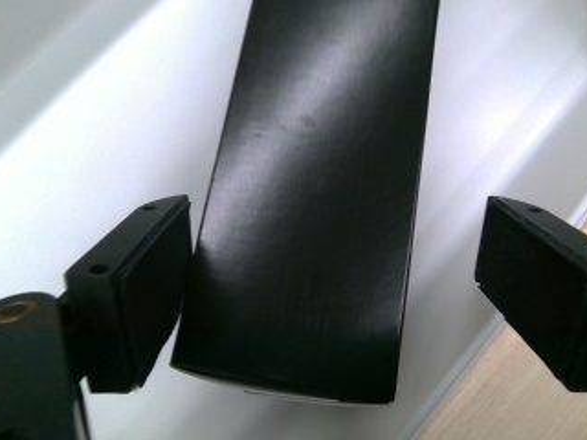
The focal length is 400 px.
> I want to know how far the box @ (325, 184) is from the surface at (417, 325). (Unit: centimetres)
6.8 cm
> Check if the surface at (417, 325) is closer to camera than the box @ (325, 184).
no
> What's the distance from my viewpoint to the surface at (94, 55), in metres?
0.168 m
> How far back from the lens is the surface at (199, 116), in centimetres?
15.9 cm
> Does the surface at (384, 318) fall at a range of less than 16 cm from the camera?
yes
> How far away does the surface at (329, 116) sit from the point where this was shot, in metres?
0.099 m
